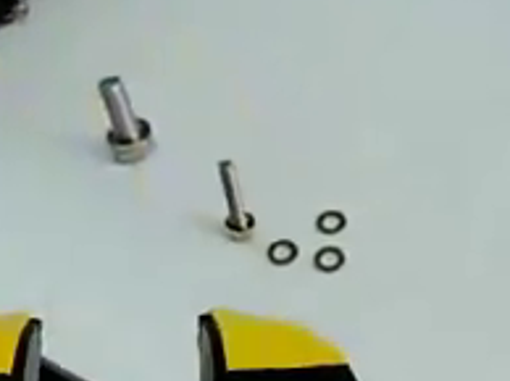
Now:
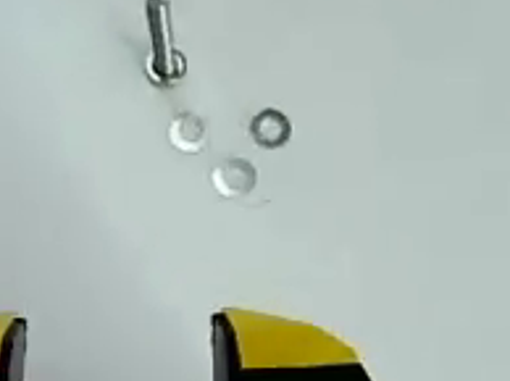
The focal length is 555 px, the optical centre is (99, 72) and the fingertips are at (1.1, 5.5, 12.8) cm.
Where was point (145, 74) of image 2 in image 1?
[228, 236]
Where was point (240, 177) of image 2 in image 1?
[333, 259]
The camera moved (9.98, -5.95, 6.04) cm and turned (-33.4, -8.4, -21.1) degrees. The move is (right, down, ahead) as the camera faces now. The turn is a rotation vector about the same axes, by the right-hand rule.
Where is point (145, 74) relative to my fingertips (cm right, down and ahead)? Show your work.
Match in image 1: (228, 236)
Lens distortion: significant, but it mostly cancels in the depth
With the camera's turn undone = (228, 236) rotated by (33.4, 8.4, 21.1) degrees = (304, -37)
Parallax in x = 304 - 145 = 159 px
Pixels from centre = 304 - 99 = 205 px
Depth = (focal length * move right - pixels from centre * move ahead) / parallax = (555 * 9.98 - 205 * 6.04) / 159 = (5538.9 - 1238.2) / 159 = 4300.7 / 159 = 27.0 cm
Right of the camera = (x - centre x) * depth / focal length = (145 - 99) * 27.0 / 555 = 2.2 cm
Down from the camera = (y - centre y) * depth / focal length = (74 - 72) * 27.0 / 555 = 0.1 cm
Offset = (right, down, depth) - fingertips = (2.2, 0.1, 27.0) - (1.1, 5.5, 12.8) = (1.1, -5.4, 14.2) cm
Between the fingers? no
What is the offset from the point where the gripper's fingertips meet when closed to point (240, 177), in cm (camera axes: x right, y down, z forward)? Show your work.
Match in image 1: (333, 259)
Lens distortion: too large to triangulate
Depth: about 23.5 cm
Right of the camera: about 6.2 cm
Down from the camera: about 4.6 cm
Offset = (right, down, depth) - fingertips = (6.2, 4.6, 23.5) - (1.1, 5.5, 12.8) = (5.1, -0.9, 10.7) cm
Between the fingers? no
